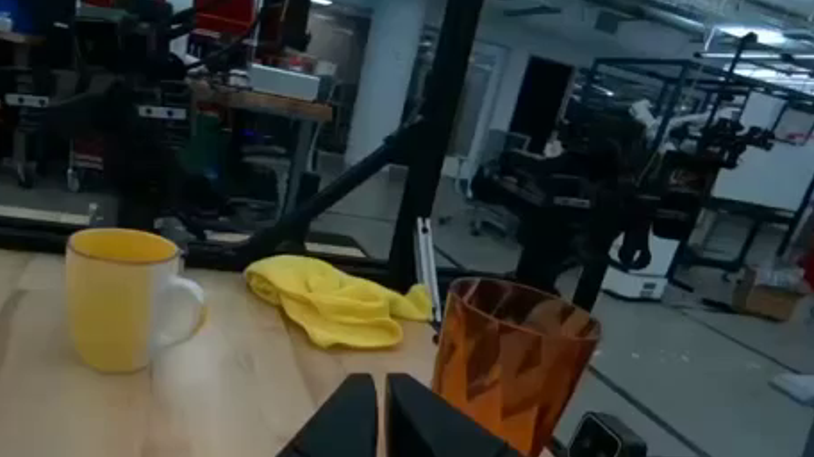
In which direction and by how much should the end effector translate sideways to align with the pale handle (cm)? Round it. Count right as positive.

-14

What is the remaining forward travel for the fingers to reach the mug at pixel (127, 290) (cm)? Round it.

32

Identify whether the mug at pixel (127, 290) is left or right of the gripper in the image.

left

Suppose you drive the end effector forward by 79 centimetres. Would you still come up short of the pale handle?

no

